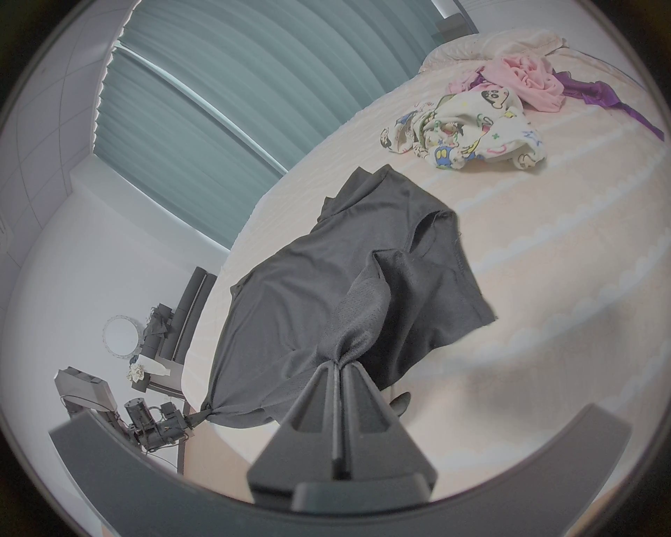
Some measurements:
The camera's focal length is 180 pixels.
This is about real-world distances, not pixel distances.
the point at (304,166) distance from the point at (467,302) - 98.0 centimeters
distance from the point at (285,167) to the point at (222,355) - 165.0 centimeters
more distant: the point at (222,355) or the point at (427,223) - the point at (222,355)
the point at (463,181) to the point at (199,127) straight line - 207.0 centimeters
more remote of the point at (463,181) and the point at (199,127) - the point at (199,127)
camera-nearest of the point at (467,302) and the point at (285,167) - the point at (467,302)
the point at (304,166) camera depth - 87.9 centimeters
